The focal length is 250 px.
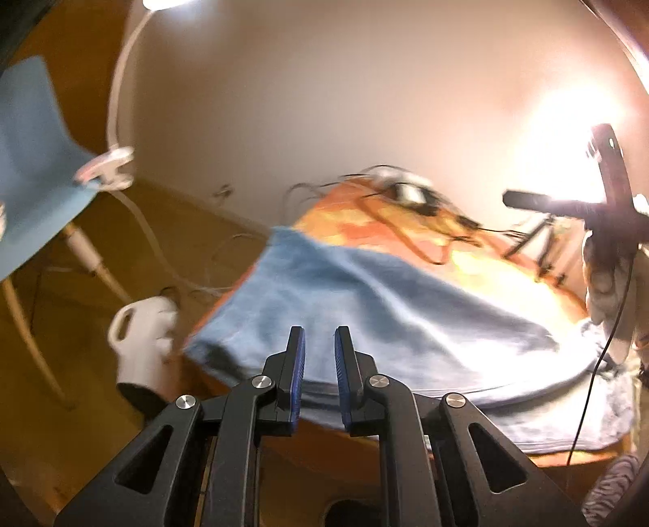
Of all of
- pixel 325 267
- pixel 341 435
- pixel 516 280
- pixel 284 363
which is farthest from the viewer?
pixel 516 280

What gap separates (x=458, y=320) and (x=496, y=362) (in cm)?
8.6

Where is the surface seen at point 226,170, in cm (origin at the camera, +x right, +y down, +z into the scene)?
(-35.8, -36.9, 84.9)

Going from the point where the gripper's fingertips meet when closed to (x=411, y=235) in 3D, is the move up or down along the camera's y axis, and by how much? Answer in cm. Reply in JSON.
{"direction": "up", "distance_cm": 10.0}

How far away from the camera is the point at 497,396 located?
0.725 feet

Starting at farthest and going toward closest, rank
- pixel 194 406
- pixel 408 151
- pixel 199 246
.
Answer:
pixel 199 246 > pixel 408 151 > pixel 194 406

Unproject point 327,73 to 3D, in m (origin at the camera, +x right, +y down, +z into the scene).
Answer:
(0.019, -0.538, 0.540)

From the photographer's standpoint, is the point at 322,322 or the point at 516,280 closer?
the point at 322,322

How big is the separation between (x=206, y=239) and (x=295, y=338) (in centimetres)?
86.8

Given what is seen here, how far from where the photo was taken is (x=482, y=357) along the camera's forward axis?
0.27m

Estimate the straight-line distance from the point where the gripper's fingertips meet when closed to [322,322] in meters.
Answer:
0.14

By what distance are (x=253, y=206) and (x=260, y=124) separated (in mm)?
310

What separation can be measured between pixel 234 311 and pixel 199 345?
56 mm

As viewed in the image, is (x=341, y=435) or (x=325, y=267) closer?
(x=341, y=435)

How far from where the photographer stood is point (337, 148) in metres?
0.67

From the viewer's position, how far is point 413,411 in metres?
0.06

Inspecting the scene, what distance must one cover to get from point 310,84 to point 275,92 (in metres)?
0.12

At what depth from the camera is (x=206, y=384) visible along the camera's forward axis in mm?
224

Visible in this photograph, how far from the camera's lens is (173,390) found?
0.32 meters

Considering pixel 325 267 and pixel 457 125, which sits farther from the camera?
pixel 457 125

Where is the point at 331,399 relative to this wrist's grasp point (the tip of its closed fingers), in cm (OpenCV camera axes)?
(0.9, 7.9, 6.6)

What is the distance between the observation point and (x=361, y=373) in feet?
0.28

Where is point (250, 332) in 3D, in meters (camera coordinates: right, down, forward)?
(-0.072, 0.065, 0.242)

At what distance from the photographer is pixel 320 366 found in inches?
9.09

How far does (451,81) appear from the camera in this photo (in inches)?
17.14

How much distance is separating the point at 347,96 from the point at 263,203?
18.78 inches

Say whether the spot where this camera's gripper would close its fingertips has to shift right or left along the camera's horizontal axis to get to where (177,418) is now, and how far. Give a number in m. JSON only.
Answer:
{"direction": "left", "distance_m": 0.041}
